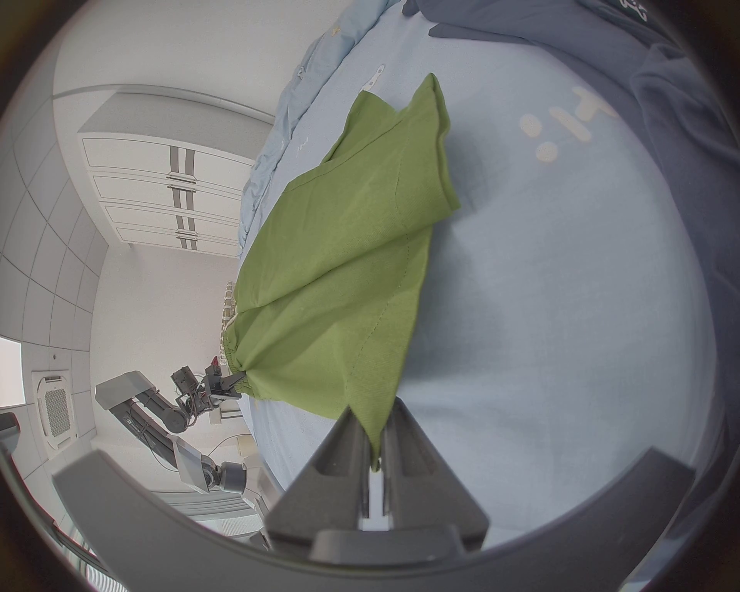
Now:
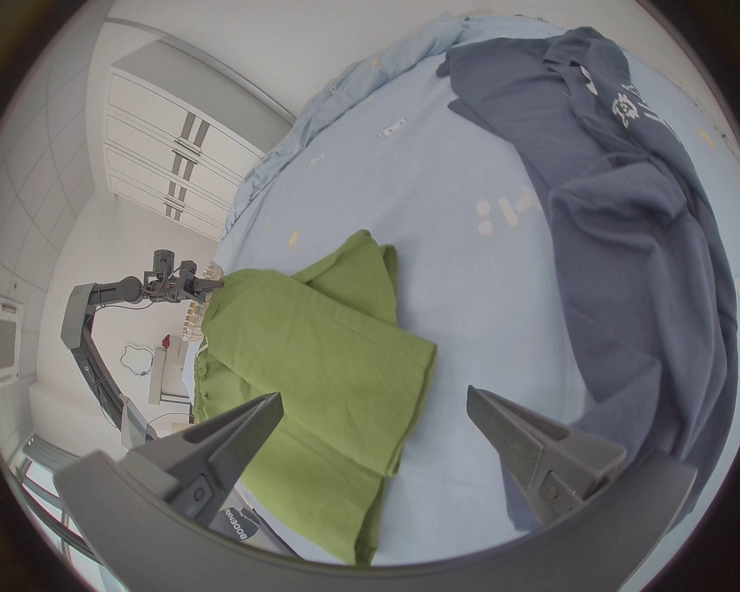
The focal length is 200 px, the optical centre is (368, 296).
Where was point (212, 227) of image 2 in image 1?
[228, 246]
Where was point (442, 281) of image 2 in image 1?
[503, 249]
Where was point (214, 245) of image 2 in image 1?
[235, 263]
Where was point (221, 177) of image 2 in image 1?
[223, 196]
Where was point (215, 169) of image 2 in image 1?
[214, 190]
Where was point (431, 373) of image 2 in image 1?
moved
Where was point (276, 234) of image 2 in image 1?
hidden
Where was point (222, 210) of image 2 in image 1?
[234, 228]
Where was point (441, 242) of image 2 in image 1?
[484, 186]
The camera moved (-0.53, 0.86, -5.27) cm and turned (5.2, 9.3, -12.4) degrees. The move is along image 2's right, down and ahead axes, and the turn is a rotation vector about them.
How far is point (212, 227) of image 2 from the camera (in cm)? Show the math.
Same point in image 1: (228, 246)
Lens distortion: too large to triangulate
Estimated depth ≈ 180.4 cm
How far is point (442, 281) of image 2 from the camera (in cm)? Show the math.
Same point in image 1: (503, 249)
Lens distortion: too large to triangulate
Estimated depth ≈ 13.3 cm
